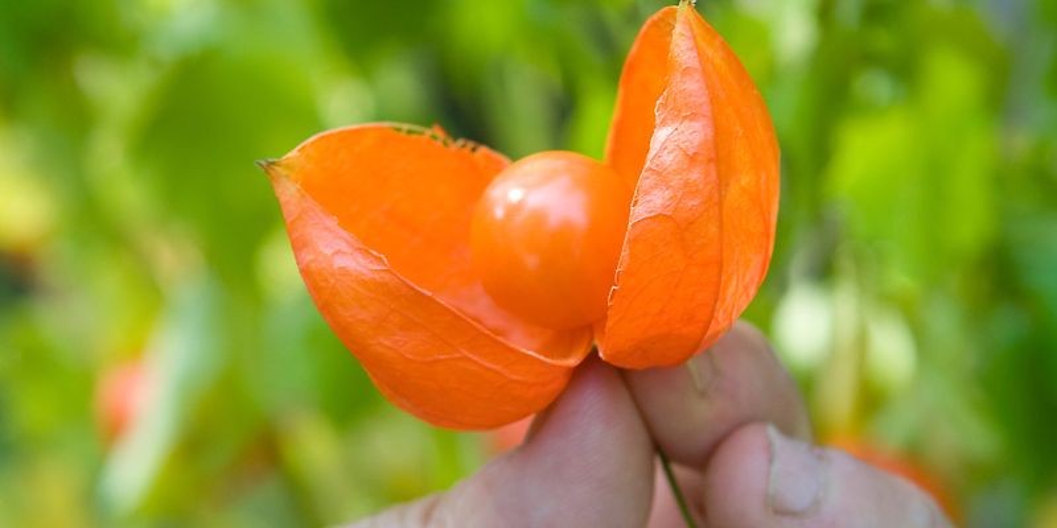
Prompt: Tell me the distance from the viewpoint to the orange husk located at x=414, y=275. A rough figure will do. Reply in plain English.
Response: Relative to the camera, the orange husk located at x=414, y=275 sits at a depth of 197 mm.

